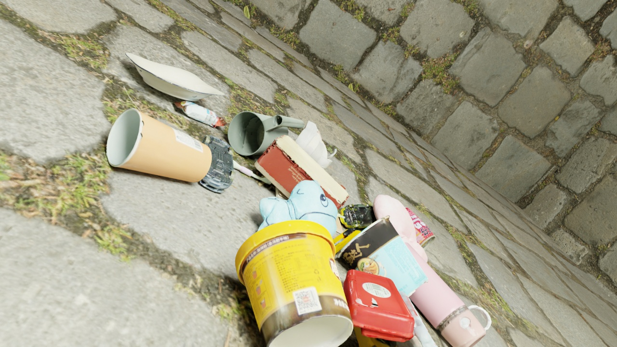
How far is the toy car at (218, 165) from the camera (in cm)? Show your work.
Opposite edges: (220, 139), (214, 192)
Real size ≈ 8.5 cm
Size in pixels = √((220 - 214)² + (192 - 139)²) = 53 px
Focal length ≈ 440 px
Distance from the camera = focal length × real size / size in pixels = 440 × 8.5 / 53 = 70.6 cm
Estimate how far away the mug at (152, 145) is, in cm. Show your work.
Opposite edges: (108, 134), (212, 155)
Real size ≈ 14.4 cm
Size in pixels = √((212 - 108)² + (155 - 134)²) = 106 px
Distance from the camera = focal length × real size / size in pixels = 440 × 14.4 / 106 = 59.8 cm
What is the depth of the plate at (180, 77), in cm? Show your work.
Opposite edges: (134, 63), (223, 93)
Real size ≈ 18.4 cm
Size in pixels = √((223 - 134)² + (93 - 63)²) = 94 px
Distance from the camera = focal length × real size / size in pixels = 440 × 18.4 / 94 = 86.1 cm
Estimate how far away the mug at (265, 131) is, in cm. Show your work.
Opposite edges: (231, 120), (303, 127)
Real size ≈ 14.1 cm
Size in pixels = √((303 - 231)² + (127 - 120)²) = 72 px
Distance from the camera = focal length × real size / size in pixels = 440 × 14.1 / 72 = 86.2 cm
